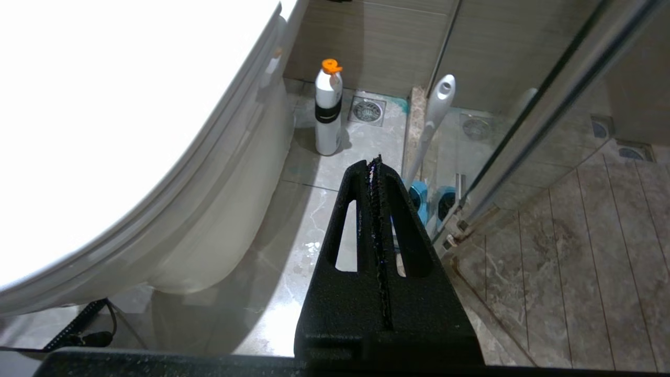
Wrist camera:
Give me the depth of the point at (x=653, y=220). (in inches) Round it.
33 in
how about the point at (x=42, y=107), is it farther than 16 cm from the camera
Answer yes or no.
yes
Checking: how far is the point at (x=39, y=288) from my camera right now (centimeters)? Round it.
30 cm
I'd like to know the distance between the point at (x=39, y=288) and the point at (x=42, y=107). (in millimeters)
204 mm
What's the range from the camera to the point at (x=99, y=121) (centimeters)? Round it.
36 cm
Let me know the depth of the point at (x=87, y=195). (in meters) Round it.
0.32 m
